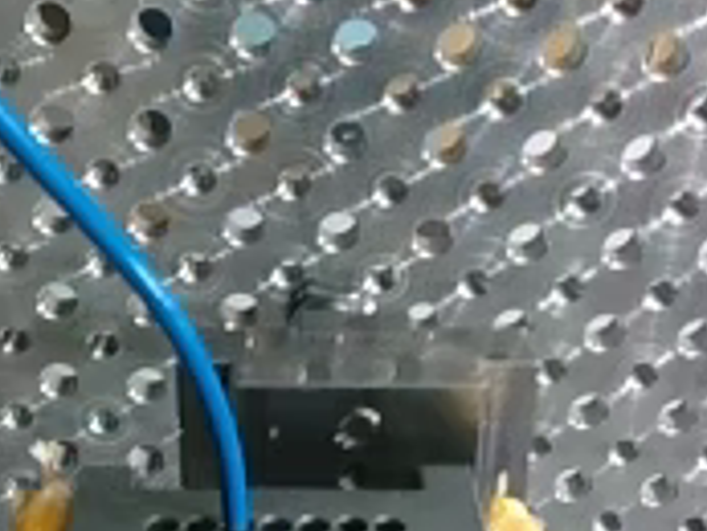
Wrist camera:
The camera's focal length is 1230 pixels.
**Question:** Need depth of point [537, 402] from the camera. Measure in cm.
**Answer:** 28.2 cm

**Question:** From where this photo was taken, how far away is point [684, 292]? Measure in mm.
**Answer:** 284 mm

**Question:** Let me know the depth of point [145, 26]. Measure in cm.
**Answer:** 27.5 cm

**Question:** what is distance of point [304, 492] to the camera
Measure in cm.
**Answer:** 12.7 cm

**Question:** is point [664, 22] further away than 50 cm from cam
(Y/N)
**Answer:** N

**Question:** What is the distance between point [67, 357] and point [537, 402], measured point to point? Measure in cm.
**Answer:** 10.8 cm

